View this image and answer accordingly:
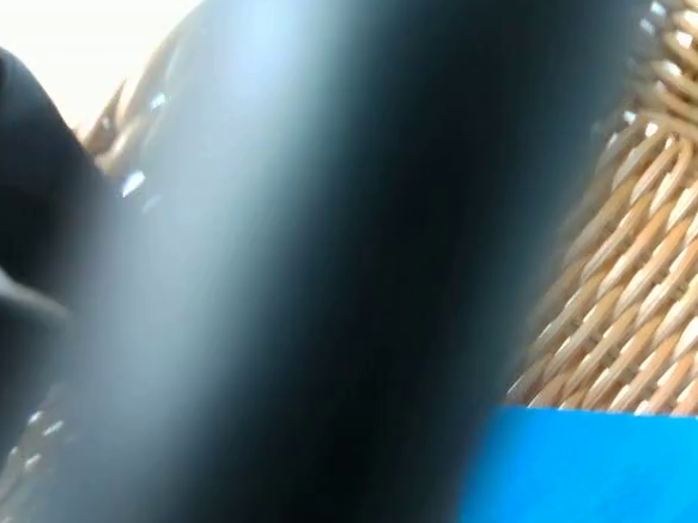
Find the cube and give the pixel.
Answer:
[605,481]

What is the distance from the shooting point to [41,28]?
1.047 feet

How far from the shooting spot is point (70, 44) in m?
0.316

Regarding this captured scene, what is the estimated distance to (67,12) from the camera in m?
0.321

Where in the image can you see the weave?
(653, 278)

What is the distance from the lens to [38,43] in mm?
317
